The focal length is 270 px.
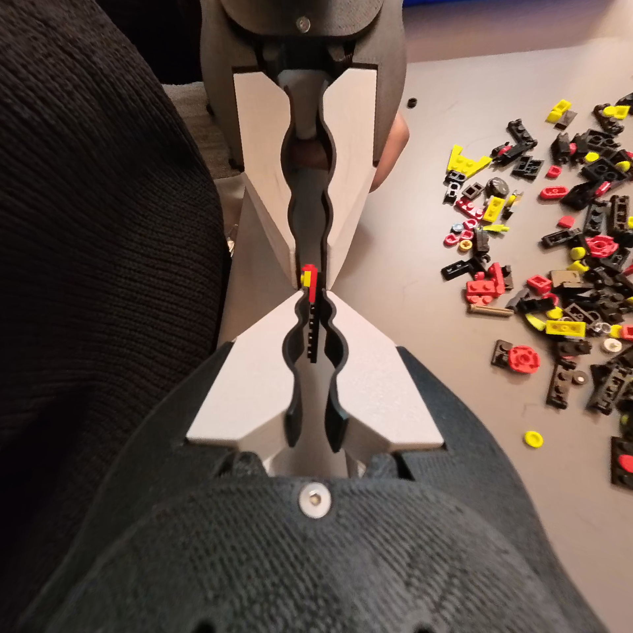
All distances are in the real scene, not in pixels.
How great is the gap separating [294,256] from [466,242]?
0.424ft

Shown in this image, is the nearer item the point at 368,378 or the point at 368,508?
the point at 368,508

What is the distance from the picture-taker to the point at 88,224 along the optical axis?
132 mm

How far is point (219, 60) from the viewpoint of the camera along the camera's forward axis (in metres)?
0.119

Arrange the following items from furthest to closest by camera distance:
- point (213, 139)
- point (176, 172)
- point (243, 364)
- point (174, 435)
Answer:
point (213, 139)
point (176, 172)
point (243, 364)
point (174, 435)

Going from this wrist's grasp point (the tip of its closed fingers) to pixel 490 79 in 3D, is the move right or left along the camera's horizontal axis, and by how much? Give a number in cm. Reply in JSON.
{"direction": "right", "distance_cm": 15.3}

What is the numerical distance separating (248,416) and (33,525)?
0.527 feet

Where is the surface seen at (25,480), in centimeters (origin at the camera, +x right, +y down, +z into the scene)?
(-14.1, 8.0, 12.9)

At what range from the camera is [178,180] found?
18.8cm

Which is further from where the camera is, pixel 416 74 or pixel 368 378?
pixel 416 74

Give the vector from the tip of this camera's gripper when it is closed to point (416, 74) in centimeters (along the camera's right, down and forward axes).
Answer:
(9.3, -21.1, 9.5)

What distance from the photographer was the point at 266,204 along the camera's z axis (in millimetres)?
132

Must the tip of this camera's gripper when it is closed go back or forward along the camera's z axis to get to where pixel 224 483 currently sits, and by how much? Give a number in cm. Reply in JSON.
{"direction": "back", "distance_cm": 10.1}

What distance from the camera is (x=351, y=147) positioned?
126 mm

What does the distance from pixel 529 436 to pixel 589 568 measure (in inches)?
2.41

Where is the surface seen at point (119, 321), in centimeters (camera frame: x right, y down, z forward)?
(-11.3, 0.3, 15.2)

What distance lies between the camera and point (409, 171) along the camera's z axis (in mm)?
217

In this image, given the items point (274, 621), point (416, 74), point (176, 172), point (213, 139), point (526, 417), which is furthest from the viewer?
point (213, 139)

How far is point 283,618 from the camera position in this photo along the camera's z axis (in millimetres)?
37

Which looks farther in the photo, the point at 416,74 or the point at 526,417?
the point at 416,74

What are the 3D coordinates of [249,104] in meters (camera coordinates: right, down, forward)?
(-0.031, -0.098, 0.122)

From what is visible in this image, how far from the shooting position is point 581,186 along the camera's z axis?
0.613 ft

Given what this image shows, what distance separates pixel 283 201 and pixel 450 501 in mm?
130

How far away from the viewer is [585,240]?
6.76 inches

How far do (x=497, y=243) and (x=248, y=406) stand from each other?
0.202 metres

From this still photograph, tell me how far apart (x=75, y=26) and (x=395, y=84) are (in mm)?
153

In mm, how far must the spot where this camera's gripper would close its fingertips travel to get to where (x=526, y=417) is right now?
141
